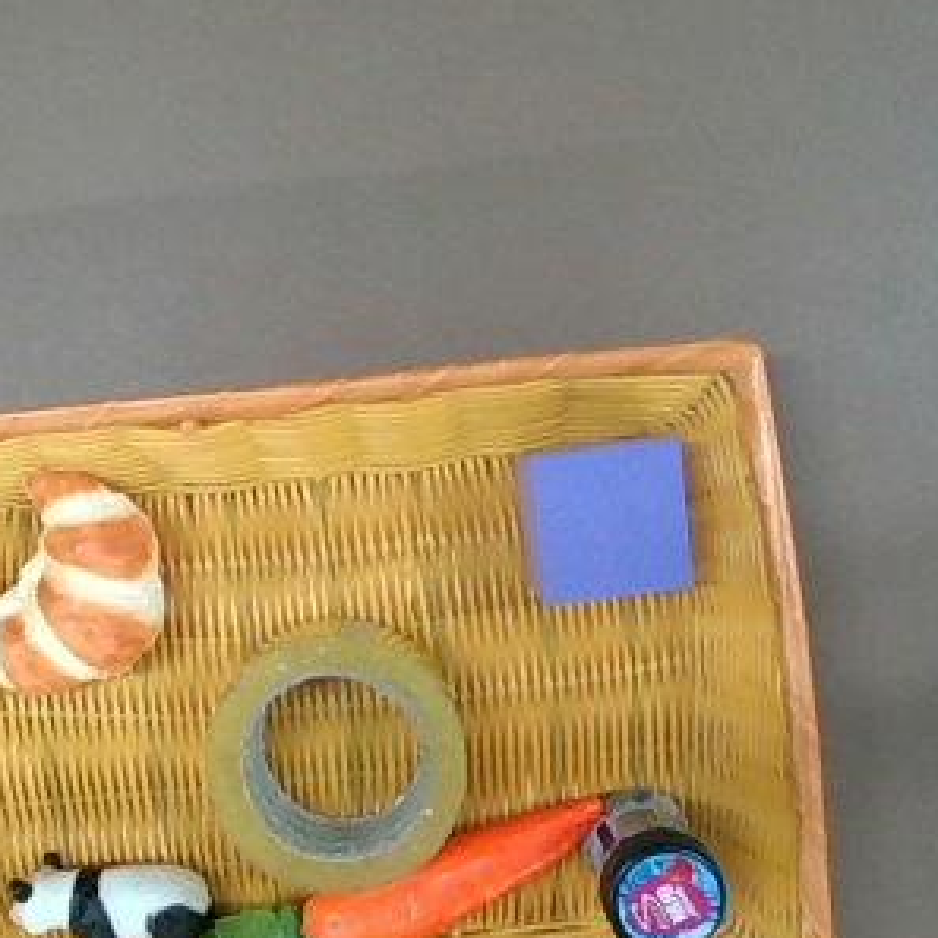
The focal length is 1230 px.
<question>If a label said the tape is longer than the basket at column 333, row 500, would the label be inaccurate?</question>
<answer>yes</answer>
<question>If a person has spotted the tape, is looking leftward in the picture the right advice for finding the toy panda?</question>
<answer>yes</answer>
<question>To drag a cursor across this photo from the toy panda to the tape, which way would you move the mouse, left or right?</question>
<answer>right</answer>
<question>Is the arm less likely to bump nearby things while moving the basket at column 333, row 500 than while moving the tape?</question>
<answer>no</answer>
